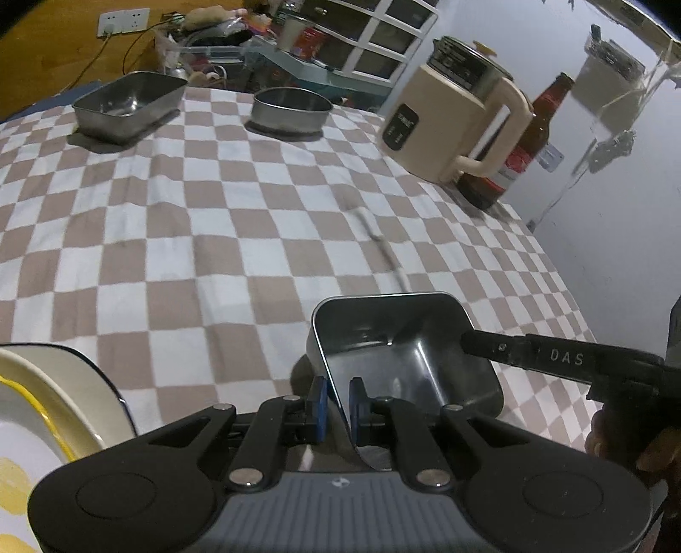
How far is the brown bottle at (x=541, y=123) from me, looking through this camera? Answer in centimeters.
32.7 centimetres
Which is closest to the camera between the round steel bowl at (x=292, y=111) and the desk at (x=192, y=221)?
the desk
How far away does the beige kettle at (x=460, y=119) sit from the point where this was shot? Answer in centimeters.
34.6 centimetres
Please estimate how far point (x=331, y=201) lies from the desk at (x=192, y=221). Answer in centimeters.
14.4 centimetres
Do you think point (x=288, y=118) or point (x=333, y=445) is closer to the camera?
point (x=333, y=445)
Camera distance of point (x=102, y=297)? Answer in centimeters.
17.6 centimetres
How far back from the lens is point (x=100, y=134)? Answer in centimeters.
23.1 centimetres
